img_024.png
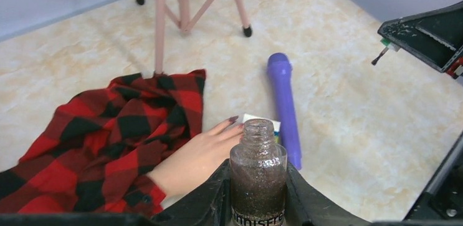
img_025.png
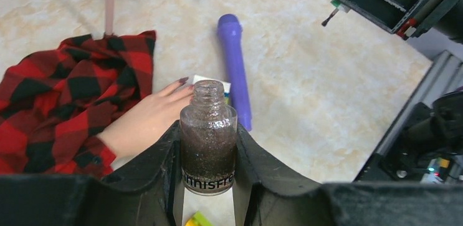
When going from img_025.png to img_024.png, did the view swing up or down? up
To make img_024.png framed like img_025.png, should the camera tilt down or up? down
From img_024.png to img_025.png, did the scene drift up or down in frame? up
